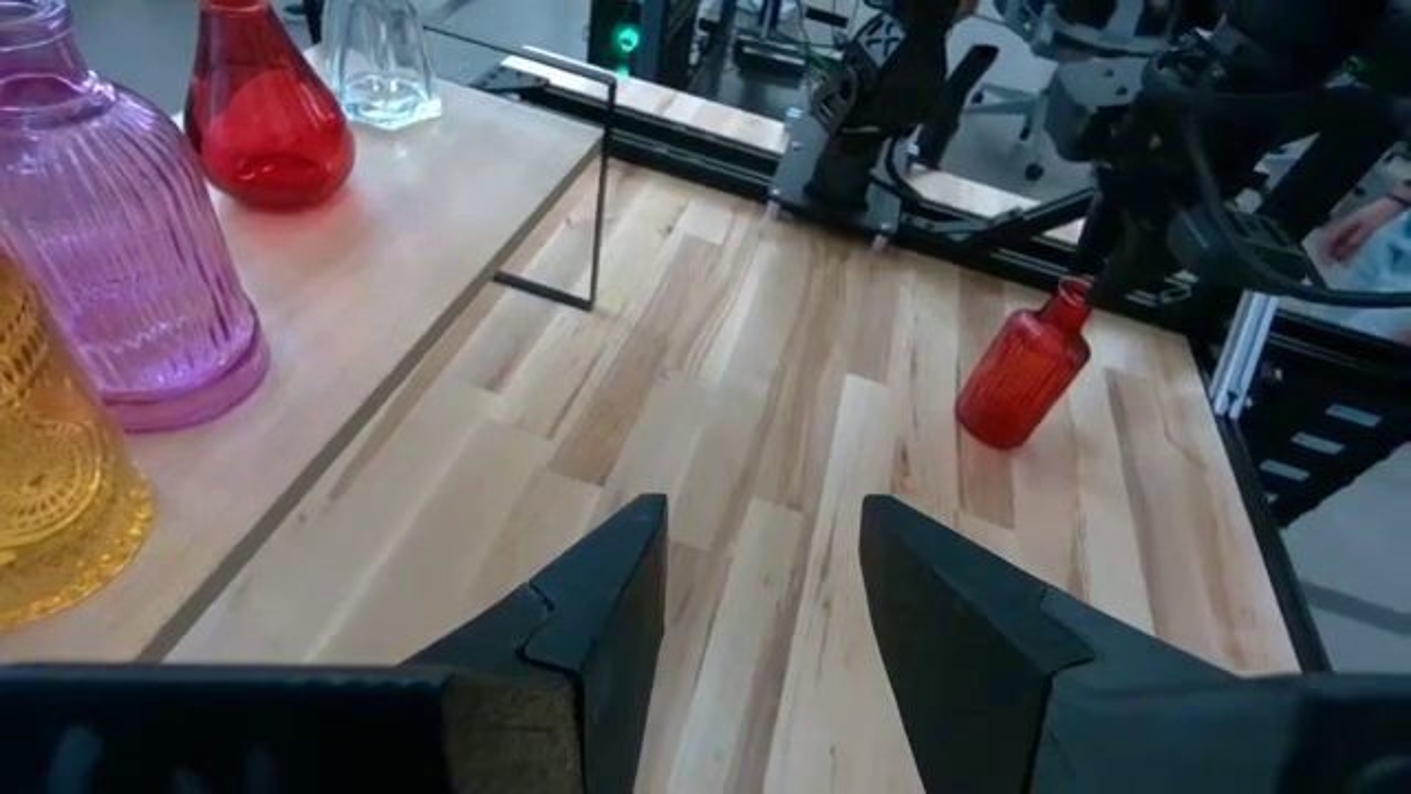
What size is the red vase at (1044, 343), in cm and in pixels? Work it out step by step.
True size: about 13.2 cm
Endpoints: (975, 437), (1088, 285)
Apparent size = sqrt((1088 - 975)^2 + (437 - 285)^2) = 189 px
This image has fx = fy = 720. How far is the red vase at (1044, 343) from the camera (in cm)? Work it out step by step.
Depth = focal length * true size / apparent size = 720 * 13.2 / 189 = 50.3 cm
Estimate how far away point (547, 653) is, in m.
0.06
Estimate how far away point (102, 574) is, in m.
0.20
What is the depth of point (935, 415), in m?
0.54
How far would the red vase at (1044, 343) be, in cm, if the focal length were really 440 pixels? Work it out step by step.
Depth = focal length * true size / apparent size = 440 * 13.2 / 189 = 30.7 cm
